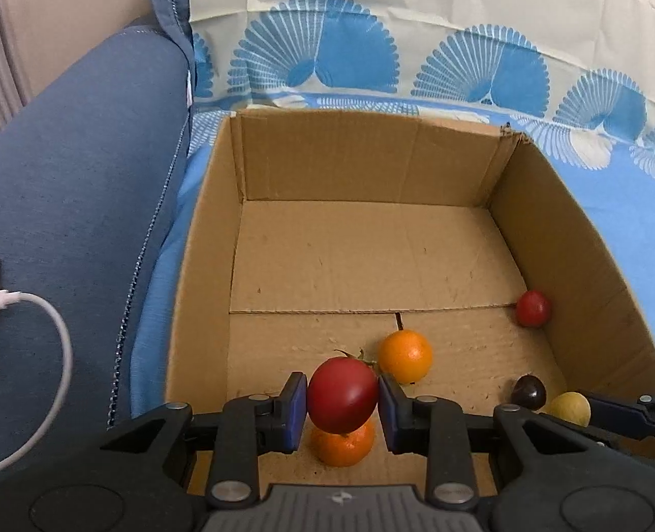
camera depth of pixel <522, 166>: 0.330 m.
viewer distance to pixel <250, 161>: 0.340 m.
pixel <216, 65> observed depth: 0.494 m.
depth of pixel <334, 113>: 0.311 m.
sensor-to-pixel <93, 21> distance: 0.561 m.
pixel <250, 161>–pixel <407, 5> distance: 0.385 m.
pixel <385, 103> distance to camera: 0.559 m.
